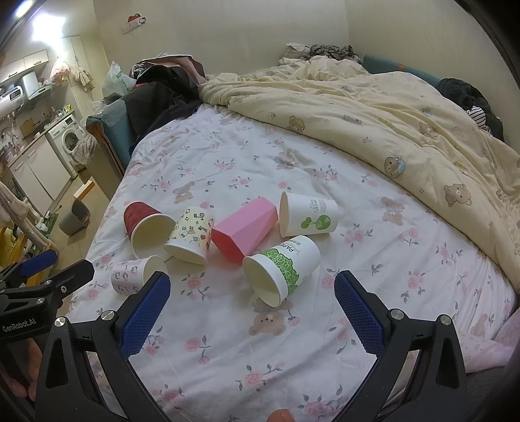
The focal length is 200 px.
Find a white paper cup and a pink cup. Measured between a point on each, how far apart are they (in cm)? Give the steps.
White paper cup: at (275, 271), depth ≈ 20.7 cm
Pink cup: at (235, 236), depth ≈ 25.9 cm
Offset across the image ≈ 5.7 cm
Depth offset = 25.9 − 20.7 = 5.2 cm
Total distance = √(offset across the image² + depth offset²) = √(5.7² + 5.2²) = 7.7 cm
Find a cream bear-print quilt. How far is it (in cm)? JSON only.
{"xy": [221, 355], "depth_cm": 20.0}
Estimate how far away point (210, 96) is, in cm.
84.4
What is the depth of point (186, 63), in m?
0.969
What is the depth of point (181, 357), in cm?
19.9
